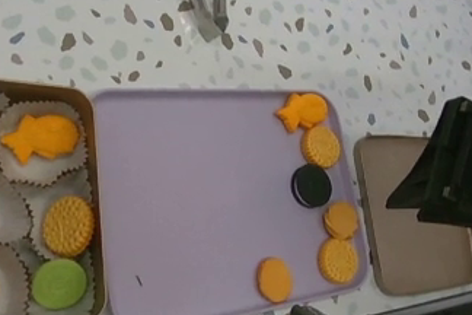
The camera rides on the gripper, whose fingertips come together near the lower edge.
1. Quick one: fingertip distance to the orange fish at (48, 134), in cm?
33.5 cm
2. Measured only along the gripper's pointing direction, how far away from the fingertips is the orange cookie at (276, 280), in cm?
24.3 cm
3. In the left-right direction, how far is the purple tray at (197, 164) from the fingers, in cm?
right: 5.2 cm
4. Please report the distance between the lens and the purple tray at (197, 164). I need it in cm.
54.4 cm
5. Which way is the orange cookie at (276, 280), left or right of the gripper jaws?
right
